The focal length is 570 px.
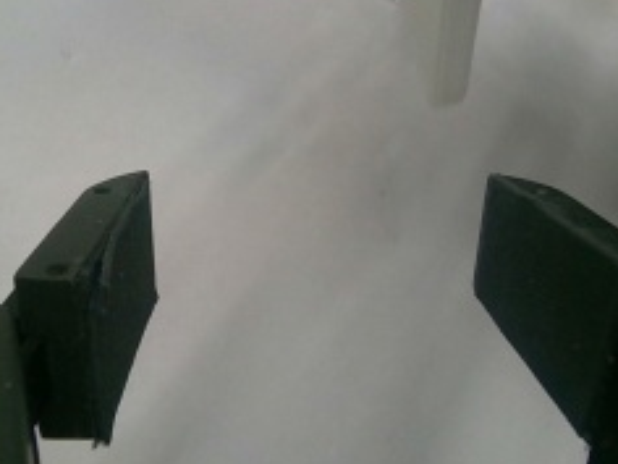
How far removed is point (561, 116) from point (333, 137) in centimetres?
14.6

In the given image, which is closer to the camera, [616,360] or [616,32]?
[616,360]

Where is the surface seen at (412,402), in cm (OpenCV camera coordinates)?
(3.5, 5.9, 20.4)

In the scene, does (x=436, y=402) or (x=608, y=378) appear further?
(x=436, y=402)

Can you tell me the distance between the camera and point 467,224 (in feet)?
0.834

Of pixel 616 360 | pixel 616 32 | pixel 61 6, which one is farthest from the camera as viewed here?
pixel 616 32

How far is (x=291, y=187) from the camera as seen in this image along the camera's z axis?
0.227 m

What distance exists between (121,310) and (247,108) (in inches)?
6.53

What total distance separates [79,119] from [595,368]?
185mm

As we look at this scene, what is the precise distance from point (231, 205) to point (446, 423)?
10.8 cm

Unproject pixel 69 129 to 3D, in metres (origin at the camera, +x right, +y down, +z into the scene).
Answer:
(-0.088, -0.038, 0.201)

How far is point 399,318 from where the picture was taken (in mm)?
218

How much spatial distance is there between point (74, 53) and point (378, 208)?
13.8 cm

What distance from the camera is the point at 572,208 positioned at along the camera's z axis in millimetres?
91

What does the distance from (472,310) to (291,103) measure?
0.114m

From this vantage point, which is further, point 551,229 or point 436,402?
point 436,402

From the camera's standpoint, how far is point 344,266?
8.63 inches

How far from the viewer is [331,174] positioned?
238 millimetres

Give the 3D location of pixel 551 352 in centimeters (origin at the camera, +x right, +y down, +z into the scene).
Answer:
(3.6, 1.8, 8.9)

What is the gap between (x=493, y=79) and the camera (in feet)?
1.024

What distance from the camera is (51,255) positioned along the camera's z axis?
0.239 feet

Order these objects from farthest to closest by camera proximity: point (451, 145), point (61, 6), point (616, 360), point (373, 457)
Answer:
point (451, 145) → point (61, 6) → point (373, 457) → point (616, 360)

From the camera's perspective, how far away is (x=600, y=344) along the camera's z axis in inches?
3.08
